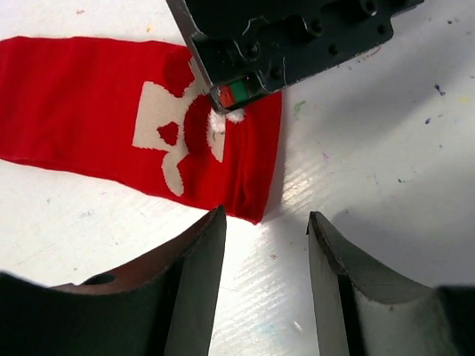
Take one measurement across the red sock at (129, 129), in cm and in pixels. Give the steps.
Real size: about 8.0 cm
Opposite edges: (117, 181), (152, 42)
Size in the image = sqrt((152 - 117)^2 + (181 - 42)^2) = 143 px
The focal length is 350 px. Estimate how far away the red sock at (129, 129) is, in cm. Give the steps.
Depth = focal length * real size / size in the image = 350 * 8.0 / 143 = 19.6 cm
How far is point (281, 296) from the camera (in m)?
0.180
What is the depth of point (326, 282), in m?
0.096
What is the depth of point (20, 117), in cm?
22.0
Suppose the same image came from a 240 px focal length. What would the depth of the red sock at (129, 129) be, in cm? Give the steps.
Depth = focal length * real size / size in the image = 240 * 8.0 / 143 = 13.4 cm
